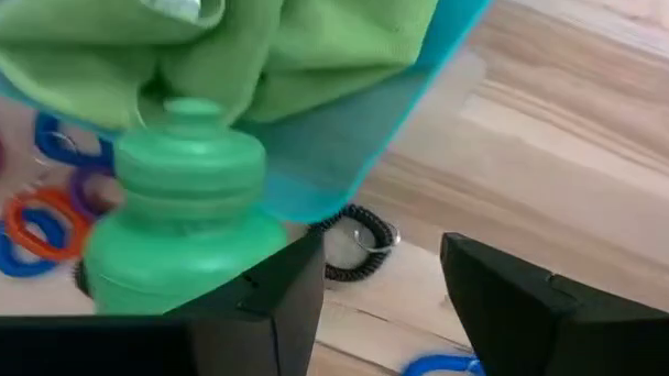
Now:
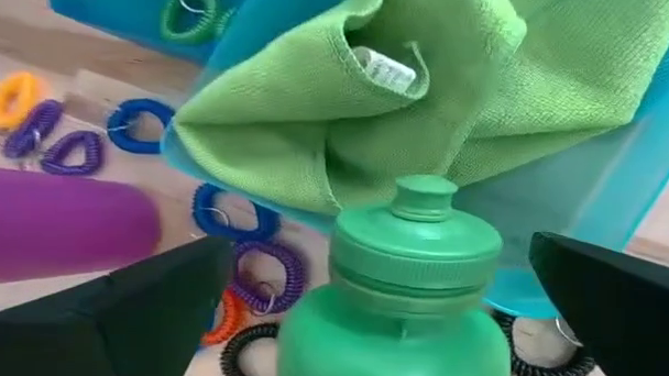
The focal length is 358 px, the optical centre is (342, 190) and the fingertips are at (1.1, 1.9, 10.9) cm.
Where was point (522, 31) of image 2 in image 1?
out of view
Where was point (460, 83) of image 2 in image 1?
[256, 11]
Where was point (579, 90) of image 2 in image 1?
[364, 27]
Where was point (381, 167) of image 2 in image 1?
[197, 94]
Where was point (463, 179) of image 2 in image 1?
[281, 111]
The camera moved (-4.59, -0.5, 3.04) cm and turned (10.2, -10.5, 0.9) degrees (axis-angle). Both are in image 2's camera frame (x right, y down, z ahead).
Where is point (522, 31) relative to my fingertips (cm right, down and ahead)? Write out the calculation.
Same point in image 1: out of view, so can't triangulate
Depth by eye ≈ 12.0 cm
Right of the camera = (x - centre x) × depth / focal length = (522 - 342) × 12.0 / 358 = 6.0 cm
Down from the camera = (y - centre y) × depth / focal length = (31 - 190) × 12.0 / 358 = -5.3 cm
Offset = (right, down, depth) - fingertips = (6.0, -5.3, 12.0) - (1.1, 1.9, 10.9) = (4.9, -7.2, 1.1) cm
Between the fingers? no
